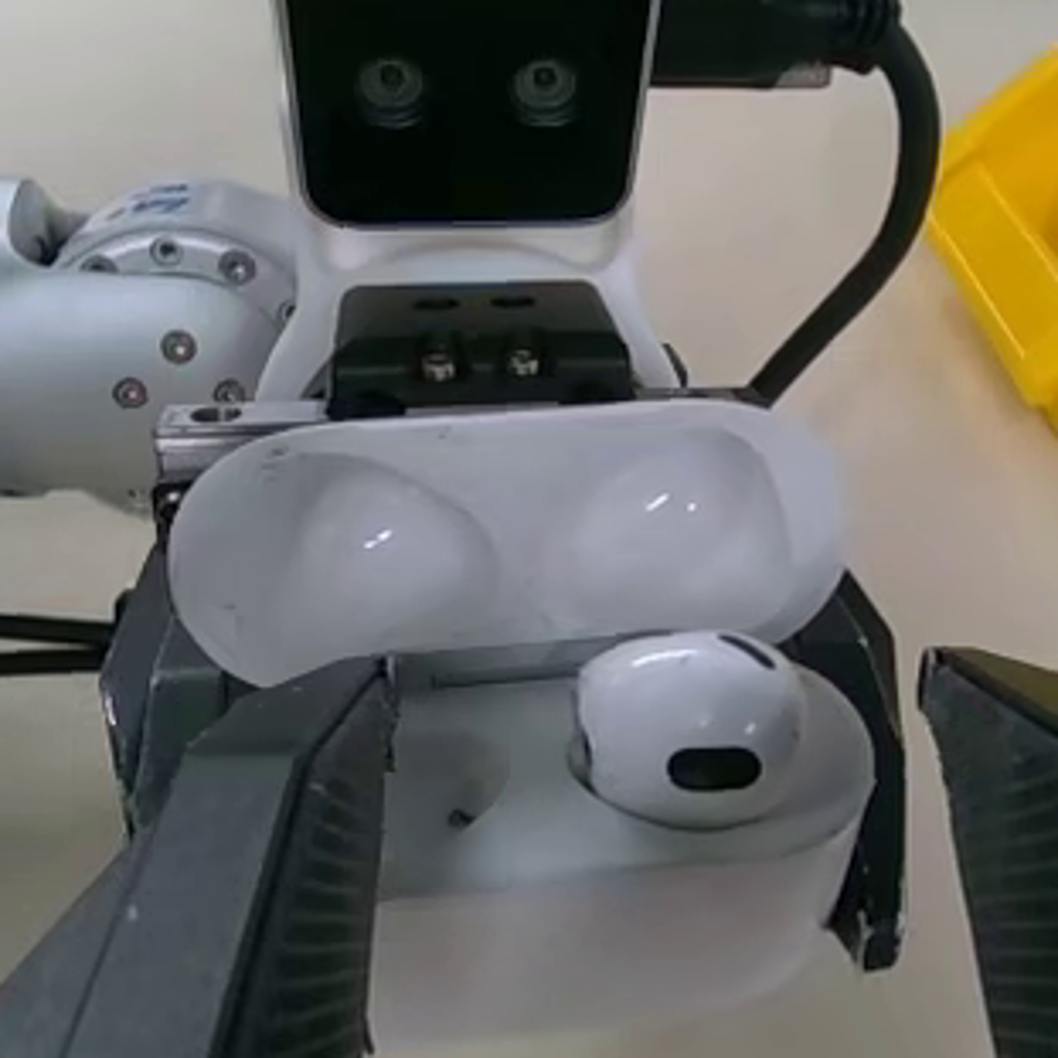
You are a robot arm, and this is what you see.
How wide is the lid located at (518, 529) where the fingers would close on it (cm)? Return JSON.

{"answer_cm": 1.9}

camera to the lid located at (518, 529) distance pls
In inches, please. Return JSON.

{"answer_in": 4.3}

